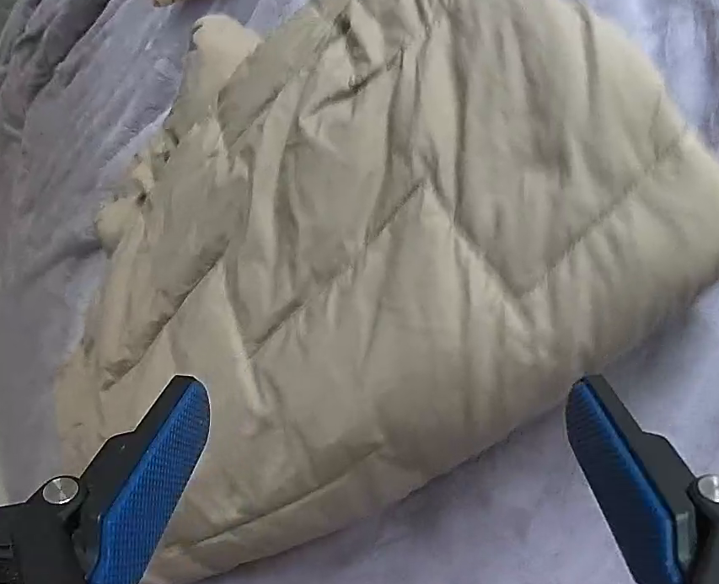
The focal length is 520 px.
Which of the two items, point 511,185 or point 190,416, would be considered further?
point 511,185

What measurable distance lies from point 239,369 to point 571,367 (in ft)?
0.510

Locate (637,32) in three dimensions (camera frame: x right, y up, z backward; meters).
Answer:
(0.122, 0.112, -0.184)

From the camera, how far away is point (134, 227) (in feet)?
1.148

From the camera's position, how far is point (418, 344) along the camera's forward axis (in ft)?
0.610

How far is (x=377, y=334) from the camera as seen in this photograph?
0.197m

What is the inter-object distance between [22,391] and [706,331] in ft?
3.152

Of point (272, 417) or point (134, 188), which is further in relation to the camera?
point (134, 188)

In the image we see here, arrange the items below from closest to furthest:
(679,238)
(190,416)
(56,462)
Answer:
(190,416), (679,238), (56,462)

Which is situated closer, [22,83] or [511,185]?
[511,185]

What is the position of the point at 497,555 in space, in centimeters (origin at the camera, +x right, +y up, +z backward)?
(6.2, -12.4, -21.3)

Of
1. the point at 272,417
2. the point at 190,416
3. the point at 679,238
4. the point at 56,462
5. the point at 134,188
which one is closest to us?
the point at 190,416

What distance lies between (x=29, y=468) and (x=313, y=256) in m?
0.815

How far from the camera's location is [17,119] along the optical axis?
102.6 centimetres

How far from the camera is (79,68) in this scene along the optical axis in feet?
2.565

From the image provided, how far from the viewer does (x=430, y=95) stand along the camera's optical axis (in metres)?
0.188

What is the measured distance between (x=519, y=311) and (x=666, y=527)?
0.106 metres

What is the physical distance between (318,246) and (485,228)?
0.243ft

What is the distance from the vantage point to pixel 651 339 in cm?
17.2

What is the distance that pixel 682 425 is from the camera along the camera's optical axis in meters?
0.164

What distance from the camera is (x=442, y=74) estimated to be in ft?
0.615

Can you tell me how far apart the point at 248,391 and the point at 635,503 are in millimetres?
199

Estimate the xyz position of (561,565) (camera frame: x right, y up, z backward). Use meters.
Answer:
(0.086, -0.122, -0.193)
